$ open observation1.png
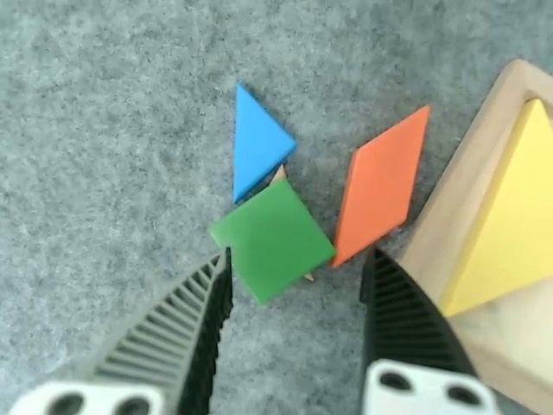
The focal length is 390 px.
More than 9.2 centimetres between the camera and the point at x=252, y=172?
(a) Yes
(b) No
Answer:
(a) Yes
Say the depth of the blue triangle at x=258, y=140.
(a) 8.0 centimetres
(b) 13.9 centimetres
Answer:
(b) 13.9 centimetres
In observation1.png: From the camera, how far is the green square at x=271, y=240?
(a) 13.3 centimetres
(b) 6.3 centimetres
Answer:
(a) 13.3 centimetres
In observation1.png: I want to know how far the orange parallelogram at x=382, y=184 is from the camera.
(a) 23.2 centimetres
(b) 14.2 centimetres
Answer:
(b) 14.2 centimetres
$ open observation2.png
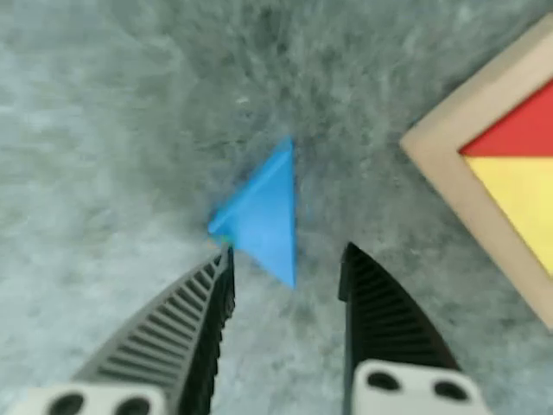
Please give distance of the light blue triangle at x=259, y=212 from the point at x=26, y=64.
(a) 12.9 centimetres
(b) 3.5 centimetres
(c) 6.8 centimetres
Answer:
(c) 6.8 centimetres
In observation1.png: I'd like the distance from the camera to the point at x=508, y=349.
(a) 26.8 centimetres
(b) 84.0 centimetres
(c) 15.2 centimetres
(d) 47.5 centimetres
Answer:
(c) 15.2 centimetres
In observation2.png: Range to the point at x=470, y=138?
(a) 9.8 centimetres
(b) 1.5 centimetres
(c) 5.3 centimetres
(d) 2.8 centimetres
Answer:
(a) 9.8 centimetres
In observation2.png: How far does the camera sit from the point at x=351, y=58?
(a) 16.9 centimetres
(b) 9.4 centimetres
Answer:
(b) 9.4 centimetres
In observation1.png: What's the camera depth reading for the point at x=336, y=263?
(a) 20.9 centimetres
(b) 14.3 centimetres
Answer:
(b) 14.3 centimetres
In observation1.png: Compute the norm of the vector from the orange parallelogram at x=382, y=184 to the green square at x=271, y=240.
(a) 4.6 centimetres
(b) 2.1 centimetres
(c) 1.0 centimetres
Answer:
(a) 4.6 centimetres
